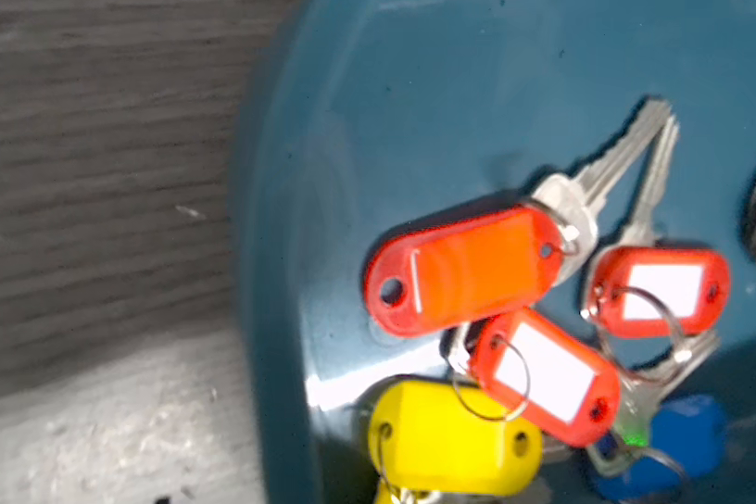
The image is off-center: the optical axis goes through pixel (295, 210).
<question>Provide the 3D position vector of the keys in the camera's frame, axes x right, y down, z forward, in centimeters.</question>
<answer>5.5, 2.7, 14.5</answer>
